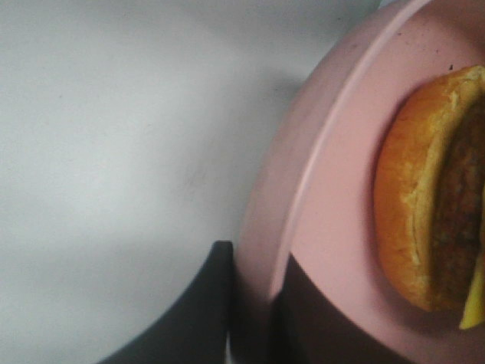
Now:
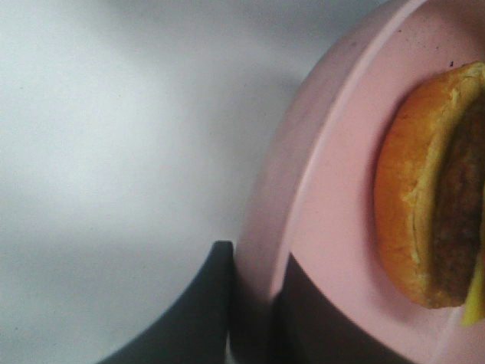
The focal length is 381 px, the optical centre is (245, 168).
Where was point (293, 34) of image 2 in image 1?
[133, 25]
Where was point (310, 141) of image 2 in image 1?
moved
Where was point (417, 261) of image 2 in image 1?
moved
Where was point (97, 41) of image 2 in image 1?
out of view
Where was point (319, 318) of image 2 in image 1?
on the gripper
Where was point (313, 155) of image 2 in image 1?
moved
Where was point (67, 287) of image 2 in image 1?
out of view
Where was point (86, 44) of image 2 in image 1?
out of view
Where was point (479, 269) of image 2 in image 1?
moved
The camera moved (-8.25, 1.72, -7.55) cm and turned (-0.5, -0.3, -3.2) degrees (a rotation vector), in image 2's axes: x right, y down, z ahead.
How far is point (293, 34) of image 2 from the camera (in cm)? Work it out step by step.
Match in image 1: (133, 25)
Lens distortion: small
With the camera's turn undone = (133, 25) rotated by (0.5, 0.3, 3.2) degrees = (143, 15)
Disparity in x = 143 - 293 = -150 px
Pixels from centre = 143 - 245 = -102 px
Depth = (focal length × move right - pixels from centre × move ahead) / disparity = (381 × (-8.25) - (-102) × (-7.55)) / (-150) = (-3143.25 - 770.1) / (-150) = -3913.35 / (-150) = 26.1 cm
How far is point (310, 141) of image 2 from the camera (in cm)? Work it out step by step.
Match in image 1: it moved, so can't triangulate
Depth ≈ 8.3 cm
